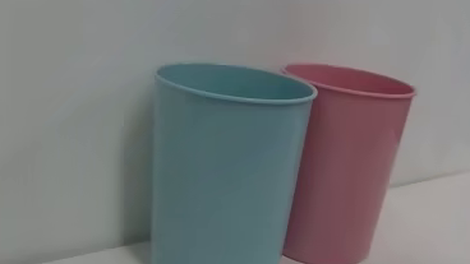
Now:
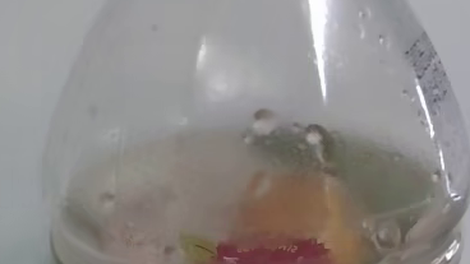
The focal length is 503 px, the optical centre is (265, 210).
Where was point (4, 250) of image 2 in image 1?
[104, 93]
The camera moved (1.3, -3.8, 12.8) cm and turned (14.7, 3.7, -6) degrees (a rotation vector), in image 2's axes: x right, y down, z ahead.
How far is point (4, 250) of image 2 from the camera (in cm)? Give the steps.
Same point in image 1: (104, 93)
Lens distortion: small
Without the rotation = (104, 93) rotated by (-14.7, -3.7, 6) degrees = (79, 205)
Disparity in x = 79 - 4 = 75 px
Pixels from centre = 79 - 265 = -186 px
Depth = (focal length · move right - pixels from centre · move ahead) / disparity = (503 · 1.3 - (-186) · 12.8) / 75 = (653.9 - (-2380.8)) / 75 = 3034.7 / 75 = 40.5 cm
